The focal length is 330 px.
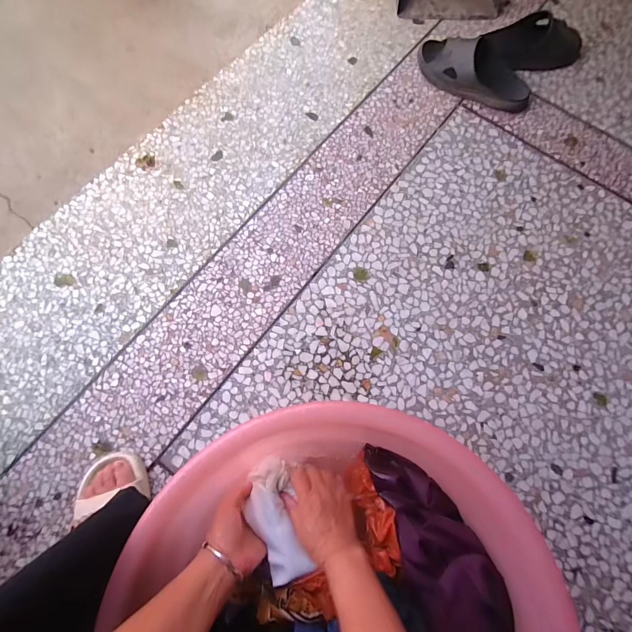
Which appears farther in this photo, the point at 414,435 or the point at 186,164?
the point at 186,164

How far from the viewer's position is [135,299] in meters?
0.617

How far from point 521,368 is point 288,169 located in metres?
0.606

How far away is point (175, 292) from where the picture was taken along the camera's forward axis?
2.041ft

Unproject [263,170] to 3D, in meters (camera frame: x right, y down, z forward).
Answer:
(-0.113, -0.311, 0.707)

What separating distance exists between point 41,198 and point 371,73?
31.70 inches

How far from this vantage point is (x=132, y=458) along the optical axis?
0.533 m

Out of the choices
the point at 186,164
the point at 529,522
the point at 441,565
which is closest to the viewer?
the point at 529,522

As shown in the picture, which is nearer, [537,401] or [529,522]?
[529,522]

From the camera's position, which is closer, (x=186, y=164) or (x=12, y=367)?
(x=12, y=367)

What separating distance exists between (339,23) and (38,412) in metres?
1.098

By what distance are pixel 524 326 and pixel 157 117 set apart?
91.9 cm

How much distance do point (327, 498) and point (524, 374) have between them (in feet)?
1.365

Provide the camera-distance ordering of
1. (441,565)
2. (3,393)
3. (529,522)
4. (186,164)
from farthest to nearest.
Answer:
(186,164) → (3,393) → (441,565) → (529,522)

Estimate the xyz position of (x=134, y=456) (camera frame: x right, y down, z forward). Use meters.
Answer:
(-0.296, 0.229, 0.538)

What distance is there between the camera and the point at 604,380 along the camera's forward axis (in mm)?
601

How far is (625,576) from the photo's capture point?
514 mm

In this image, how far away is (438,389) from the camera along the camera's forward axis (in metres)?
0.589

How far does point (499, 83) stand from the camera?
0.748 meters

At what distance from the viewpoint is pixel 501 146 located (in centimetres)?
74.7

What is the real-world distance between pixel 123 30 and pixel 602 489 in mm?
1439

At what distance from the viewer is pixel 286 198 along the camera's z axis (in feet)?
2.256

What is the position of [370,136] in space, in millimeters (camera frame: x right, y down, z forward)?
(123, -405, 745)
